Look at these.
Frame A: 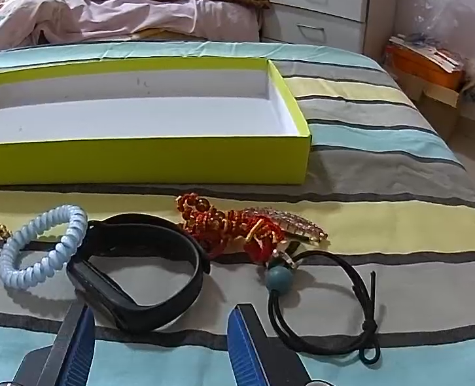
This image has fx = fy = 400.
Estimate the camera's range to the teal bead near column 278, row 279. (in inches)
7.1 inches
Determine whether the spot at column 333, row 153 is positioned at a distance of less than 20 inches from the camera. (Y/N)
Y
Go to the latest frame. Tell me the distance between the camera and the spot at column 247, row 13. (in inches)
51.1 inches
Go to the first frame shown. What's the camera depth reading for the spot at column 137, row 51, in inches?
18.3 inches
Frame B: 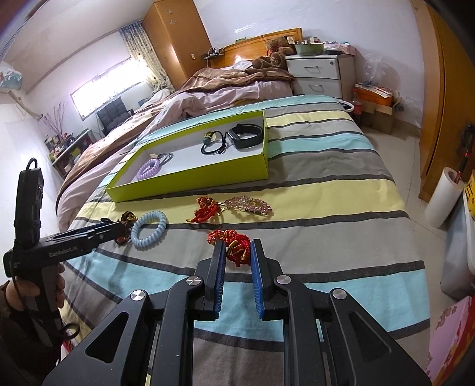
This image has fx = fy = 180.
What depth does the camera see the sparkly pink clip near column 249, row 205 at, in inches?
7.2 inches
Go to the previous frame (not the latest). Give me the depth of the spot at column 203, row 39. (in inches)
47.1 inches
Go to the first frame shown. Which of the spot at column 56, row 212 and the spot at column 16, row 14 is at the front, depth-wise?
the spot at column 56, row 212
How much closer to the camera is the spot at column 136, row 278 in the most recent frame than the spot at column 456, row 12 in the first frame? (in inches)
45.9 inches
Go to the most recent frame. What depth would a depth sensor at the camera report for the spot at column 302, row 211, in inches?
6.4 inches
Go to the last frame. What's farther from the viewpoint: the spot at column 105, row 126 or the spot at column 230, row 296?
the spot at column 105, row 126
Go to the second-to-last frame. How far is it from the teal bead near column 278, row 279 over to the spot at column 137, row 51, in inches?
15.0 inches
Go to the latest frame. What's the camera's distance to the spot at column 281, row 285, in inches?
2.8 inches
